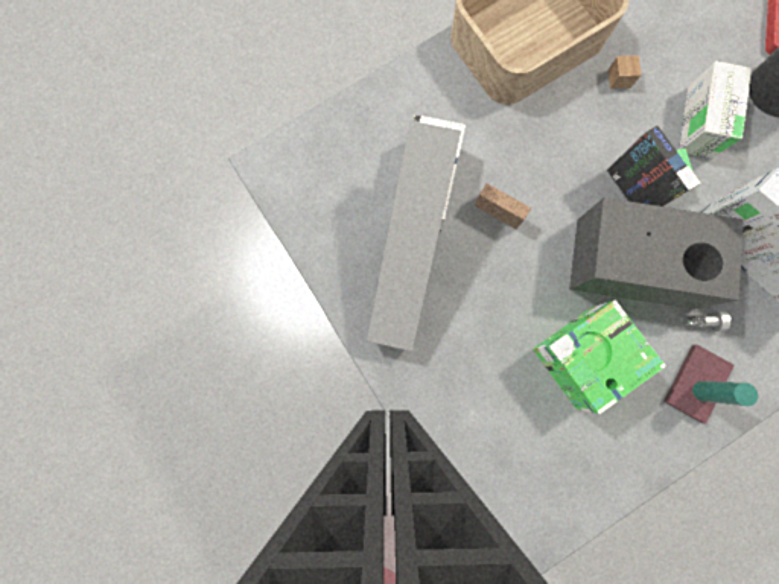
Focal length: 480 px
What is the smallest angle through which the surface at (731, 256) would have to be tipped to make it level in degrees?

1 deg

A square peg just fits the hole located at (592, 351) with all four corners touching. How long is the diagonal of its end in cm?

3.9cm

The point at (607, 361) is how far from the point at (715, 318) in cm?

15.0cm

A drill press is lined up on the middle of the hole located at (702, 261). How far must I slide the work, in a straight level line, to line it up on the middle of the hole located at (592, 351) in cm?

14.1cm

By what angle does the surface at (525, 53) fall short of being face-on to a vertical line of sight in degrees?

0 deg

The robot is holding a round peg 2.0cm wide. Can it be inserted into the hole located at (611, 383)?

no

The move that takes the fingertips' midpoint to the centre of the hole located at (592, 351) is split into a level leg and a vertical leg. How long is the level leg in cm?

19.4cm

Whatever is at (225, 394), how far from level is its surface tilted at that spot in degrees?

0 deg

